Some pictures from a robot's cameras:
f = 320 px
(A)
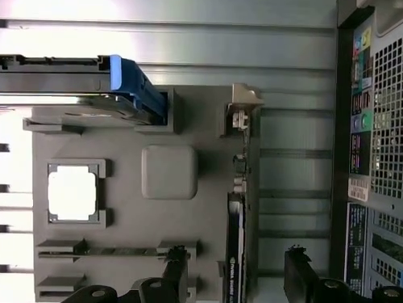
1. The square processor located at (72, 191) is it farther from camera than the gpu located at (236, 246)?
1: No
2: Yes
2
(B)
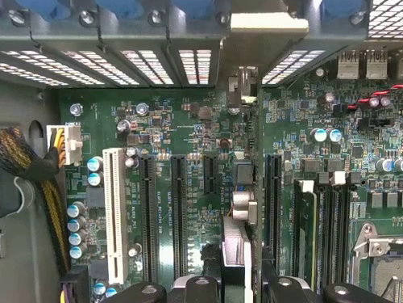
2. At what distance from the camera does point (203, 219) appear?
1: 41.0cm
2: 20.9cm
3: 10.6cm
2
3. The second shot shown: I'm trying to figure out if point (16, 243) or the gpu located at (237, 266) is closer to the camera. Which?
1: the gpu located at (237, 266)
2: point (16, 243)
1
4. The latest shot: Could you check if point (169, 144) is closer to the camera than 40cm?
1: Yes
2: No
1
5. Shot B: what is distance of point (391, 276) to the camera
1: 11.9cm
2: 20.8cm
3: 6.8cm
2
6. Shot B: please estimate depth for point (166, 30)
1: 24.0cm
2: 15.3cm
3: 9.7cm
3
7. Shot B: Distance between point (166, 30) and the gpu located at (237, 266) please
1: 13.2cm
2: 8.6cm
2
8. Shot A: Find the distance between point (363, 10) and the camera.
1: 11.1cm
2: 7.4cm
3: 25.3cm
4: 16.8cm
3
